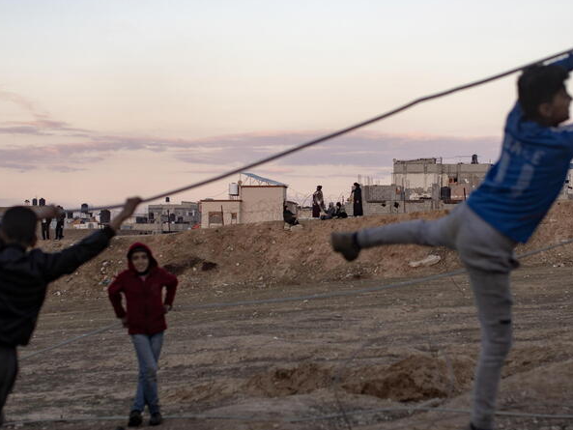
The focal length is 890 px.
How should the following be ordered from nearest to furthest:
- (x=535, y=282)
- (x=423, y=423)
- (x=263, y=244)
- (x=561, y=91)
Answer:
(x=561, y=91)
(x=423, y=423)
(x=535, y=282)
(x=263, y=244)

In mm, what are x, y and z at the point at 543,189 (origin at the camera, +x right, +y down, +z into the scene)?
(1390, -136, 4792)

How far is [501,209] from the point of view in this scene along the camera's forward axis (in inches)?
188

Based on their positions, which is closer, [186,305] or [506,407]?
[506,407]

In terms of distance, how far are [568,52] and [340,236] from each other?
5.71 ft

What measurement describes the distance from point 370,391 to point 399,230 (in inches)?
218

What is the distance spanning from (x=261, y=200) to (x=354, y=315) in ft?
133

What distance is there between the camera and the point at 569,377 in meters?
7.98

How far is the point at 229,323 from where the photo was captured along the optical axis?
20347 millimetres

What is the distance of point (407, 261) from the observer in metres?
28.2

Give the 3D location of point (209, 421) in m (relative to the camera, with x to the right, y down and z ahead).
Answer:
(-0.68, 1.82, 7.78)

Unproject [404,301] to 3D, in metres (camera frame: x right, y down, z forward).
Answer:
(2.88, 2.10, 21.67)

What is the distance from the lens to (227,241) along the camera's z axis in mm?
31873

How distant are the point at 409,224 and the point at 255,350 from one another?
10828 millimetres

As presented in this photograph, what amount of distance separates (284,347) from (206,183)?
1004 cm

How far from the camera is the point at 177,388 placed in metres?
12.0

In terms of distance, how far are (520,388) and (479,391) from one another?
3059 millimetres

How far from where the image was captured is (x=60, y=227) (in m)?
38.9

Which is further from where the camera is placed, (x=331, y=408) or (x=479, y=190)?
(x=331, y=408)

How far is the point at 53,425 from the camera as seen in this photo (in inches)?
335

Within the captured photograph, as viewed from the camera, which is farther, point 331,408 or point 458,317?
point 458,317

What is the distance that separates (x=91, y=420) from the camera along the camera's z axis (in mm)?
8655

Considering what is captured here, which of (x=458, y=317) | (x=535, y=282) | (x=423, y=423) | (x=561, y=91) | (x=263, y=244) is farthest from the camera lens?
(x=263, y=244)
